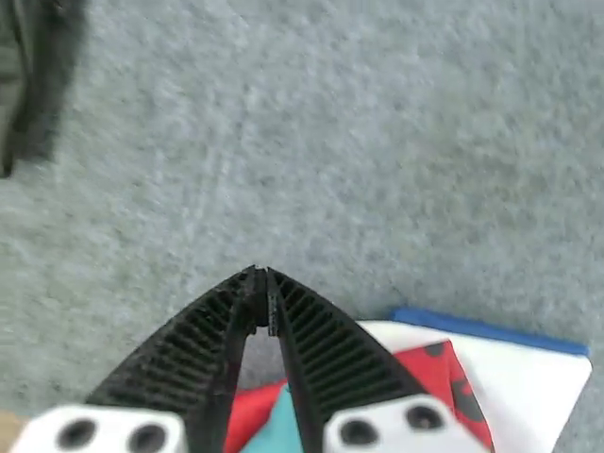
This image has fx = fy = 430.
What distance separates the surface at (328, 74) from the surface at (203, 285)? Give it in cm. Leave out the unit.
12.4
Which is nearest the camera out of the surface at (86, 101) and the surface at (572, 186)?
surface at (86, 101)
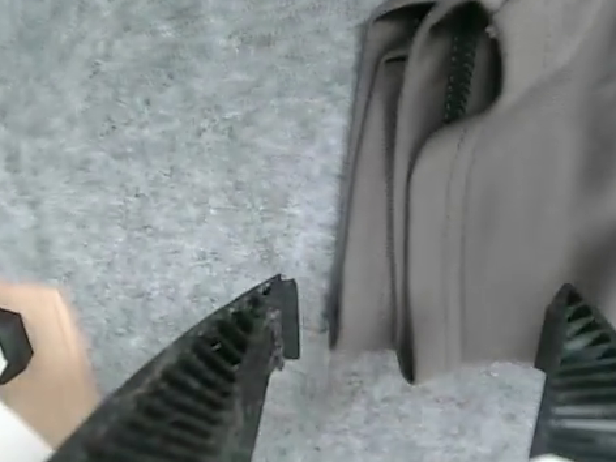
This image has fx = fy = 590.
What distance separates the surface at (260, 140) from the surface at (287, 239)? Give it in cm. Leave out the unit.
2.7
